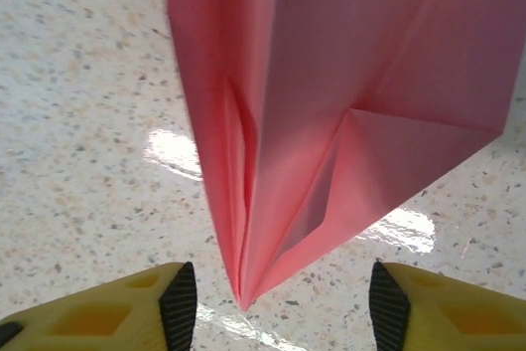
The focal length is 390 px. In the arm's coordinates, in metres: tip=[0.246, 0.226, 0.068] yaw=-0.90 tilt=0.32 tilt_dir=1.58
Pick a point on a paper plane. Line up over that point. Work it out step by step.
Paper plane: at (355, 44)
Where the gripper would land: (315, 200)
Error right in the image ≈ 0.012 m
Error up in the image ≈ 0.053 m
Image right, in the arm's axes = (cos(yaw), sin(yaw)) = (cos(-0.90), sin(-0.90)) = (0.622, -0.783)
Image up, in the arm's axes = (-sin(yaw), cos(yaw)) = (0.783, 0.622)
Move = error right × image right + error up × image up = 0.012 × (0.622, -0.783) + 0.053 × (0.783, 0.622) = (0.049, 0.024) m
Target = tip + move = (0.246, 0.226) + (0.049, 0.024) = (0.295, 0.250) m
Distance to move = √(0.049² + 0.024²) = 0.055 m
Lined up before moving (within 0.02 m)? 0.055 ≥ 0.02, so no
